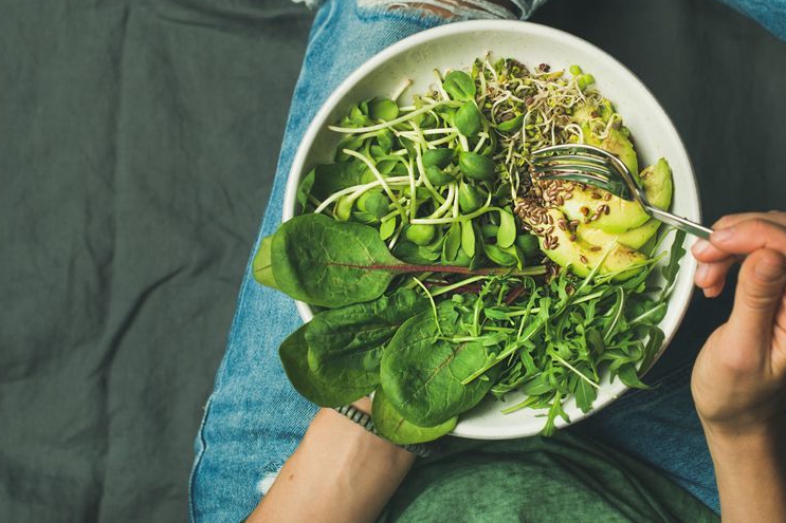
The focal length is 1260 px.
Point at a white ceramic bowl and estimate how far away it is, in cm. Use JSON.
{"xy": [526, 51], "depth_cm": 55.0}
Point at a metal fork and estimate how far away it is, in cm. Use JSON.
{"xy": [628, 189], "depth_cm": 51.7}
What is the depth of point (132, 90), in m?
0.761
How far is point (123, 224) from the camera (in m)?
0.746
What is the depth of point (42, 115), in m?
0.756
